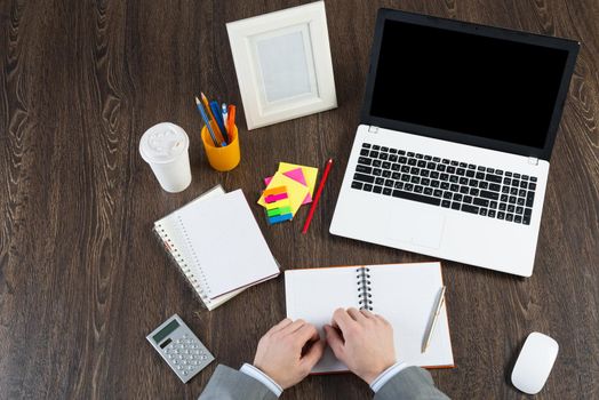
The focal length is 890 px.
How long is the blank notebook page @ column 388, row 302 at its longest point (feet)? A rough figure will do. Digits only.
1

How long is the laptop keyboard at its longest point (feet)? A rough figure will do. Digits only.
1

camera to the laptop distance pls
I need it in feet. A rough figure will do. Digits only.
6

